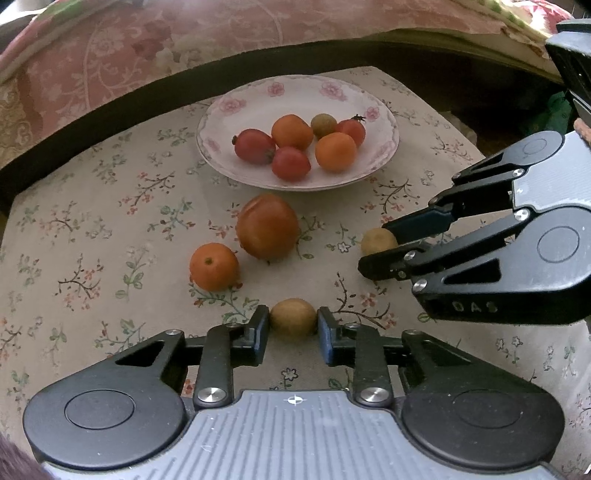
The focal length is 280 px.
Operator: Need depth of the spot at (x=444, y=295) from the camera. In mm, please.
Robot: 97
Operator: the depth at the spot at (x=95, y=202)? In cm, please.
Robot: 22.4
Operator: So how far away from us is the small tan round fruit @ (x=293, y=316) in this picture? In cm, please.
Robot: 14.7
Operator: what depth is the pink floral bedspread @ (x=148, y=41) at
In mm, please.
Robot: 213
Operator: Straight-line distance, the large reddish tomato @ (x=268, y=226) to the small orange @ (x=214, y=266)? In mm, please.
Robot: 42
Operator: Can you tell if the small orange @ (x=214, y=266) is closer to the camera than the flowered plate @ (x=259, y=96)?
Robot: yes
